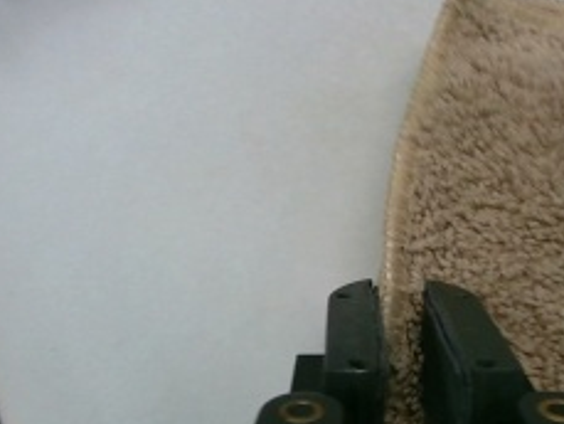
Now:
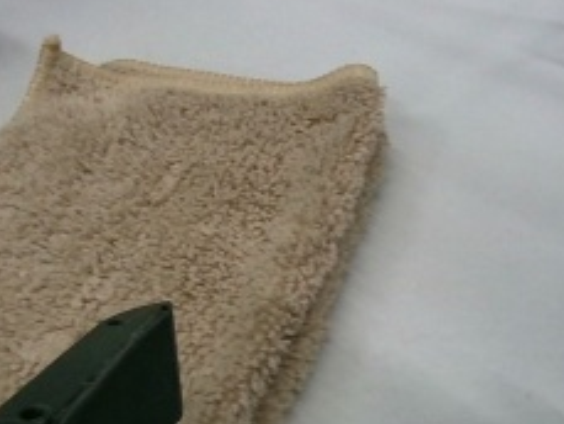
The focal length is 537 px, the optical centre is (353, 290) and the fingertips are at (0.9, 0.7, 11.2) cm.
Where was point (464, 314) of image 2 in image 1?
out of view
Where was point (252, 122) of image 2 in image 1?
out of view
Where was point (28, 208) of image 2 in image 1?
[529, 213]
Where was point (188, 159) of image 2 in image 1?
out of view
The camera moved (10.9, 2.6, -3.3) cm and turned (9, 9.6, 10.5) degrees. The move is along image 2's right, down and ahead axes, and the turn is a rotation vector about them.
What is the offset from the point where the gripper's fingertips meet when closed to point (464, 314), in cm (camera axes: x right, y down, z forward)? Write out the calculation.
In image 1: out of view, so can't triangulate
Estimated depth ≈ 14.3 cm
Right of the camera = (x − centre x) × depth ÷ focal length = (464 − 353) × 14.3 ÷ 537 = 3.0 cm
Down from the camera = (y − centre y) × depth ÷ focal length = (314 − 290) × 14.3 ÷ 537 = 0.6 cm
From the fingertips = (right, down, depth) − fingertips = (3.0, 0.6, 14.3) − (0.9, 0.7, 11.2) = (2.1, -0.1, 3.1) cm
Between the fingers? no
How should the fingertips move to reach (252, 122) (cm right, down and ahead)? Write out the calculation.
In image 1: out of view, so can't triangulate
Estimated depth ≈ 17.1 cm
Right of the camera = (x − centre x) × depth ÷ focal length = (252 − 353) × 17.1 ÷ 537 = -3.2 cm
Down from the camera = (y − centre y) × depth ÷ focal length = (122 − 290) × 17.1 ÷ 537 = -5.3 cm
From the fingertips = (right, down, depth) − fingertips = (-3.2, -5.3, 17.1) − (0.9, 0.7, 11.2) = (-4.1, -6.0, 5.9) cm
Between the fingers? no
